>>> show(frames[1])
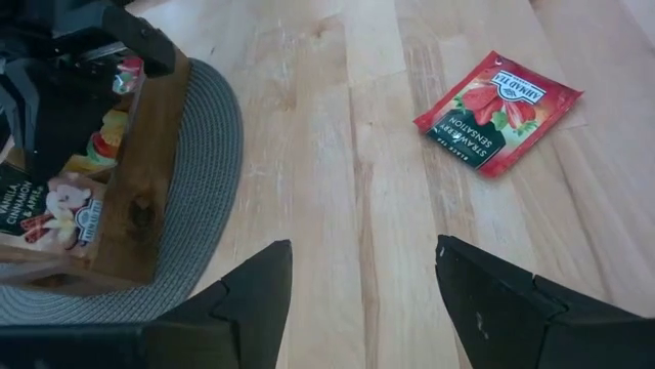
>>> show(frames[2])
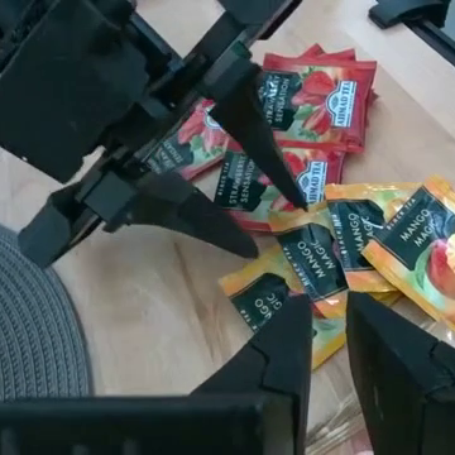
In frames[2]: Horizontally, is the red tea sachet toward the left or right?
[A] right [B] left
[A]
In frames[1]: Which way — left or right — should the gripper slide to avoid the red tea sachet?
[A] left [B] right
[A]
